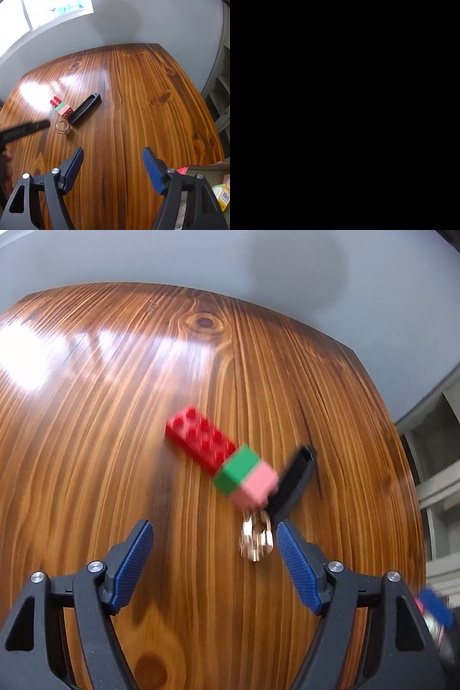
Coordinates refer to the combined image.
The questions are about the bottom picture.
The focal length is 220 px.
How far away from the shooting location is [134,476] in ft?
0.550

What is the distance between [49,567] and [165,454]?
14.2 centimetres

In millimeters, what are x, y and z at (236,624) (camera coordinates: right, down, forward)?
(8, 130, 138)

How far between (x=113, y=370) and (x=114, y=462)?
119 millimetres

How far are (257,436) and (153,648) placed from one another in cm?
22.1

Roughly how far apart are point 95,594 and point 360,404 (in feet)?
1.477

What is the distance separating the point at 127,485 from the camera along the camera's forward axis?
6.38 inches

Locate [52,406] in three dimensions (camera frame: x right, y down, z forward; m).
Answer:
(-0.184, -0.059, 0.167)

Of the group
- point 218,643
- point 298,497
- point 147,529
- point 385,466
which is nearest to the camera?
point 147,529

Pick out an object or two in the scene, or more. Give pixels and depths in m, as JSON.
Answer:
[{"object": "green-and-pink block", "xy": [245, 479], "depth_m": 0.163}]

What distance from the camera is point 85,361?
205 millimetres

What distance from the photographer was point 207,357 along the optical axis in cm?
26.7

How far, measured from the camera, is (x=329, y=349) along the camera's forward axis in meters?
0.436

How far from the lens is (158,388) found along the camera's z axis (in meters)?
0.217

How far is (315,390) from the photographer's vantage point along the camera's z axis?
12.30 inches

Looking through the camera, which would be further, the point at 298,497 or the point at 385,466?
the point at 385,466

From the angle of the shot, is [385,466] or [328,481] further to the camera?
[385,466]

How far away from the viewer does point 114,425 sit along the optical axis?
18.2 centimetres
